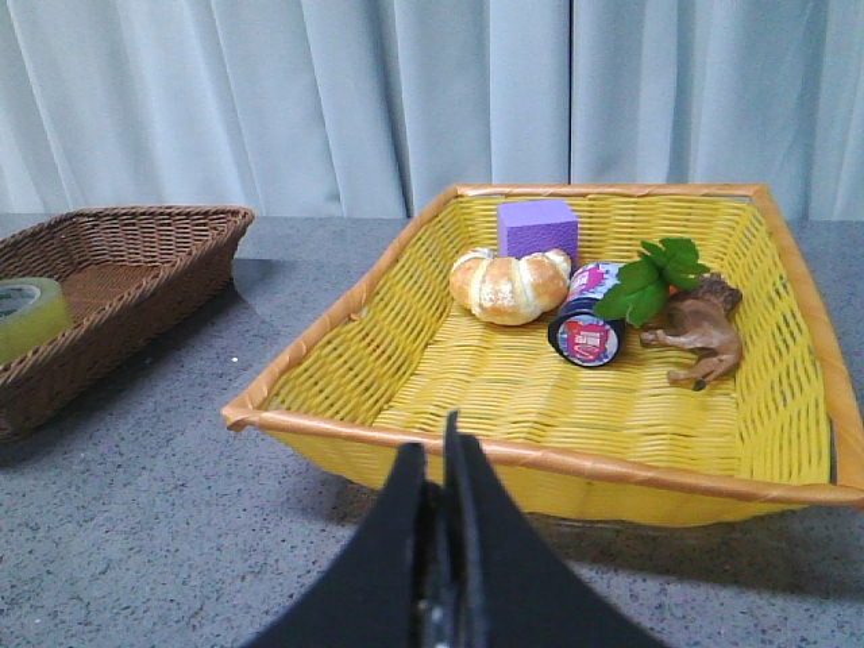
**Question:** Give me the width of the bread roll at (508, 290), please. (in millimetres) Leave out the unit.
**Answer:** 51

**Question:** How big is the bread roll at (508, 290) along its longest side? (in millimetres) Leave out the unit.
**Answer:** 93

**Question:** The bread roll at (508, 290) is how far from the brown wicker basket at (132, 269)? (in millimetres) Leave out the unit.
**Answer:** 427

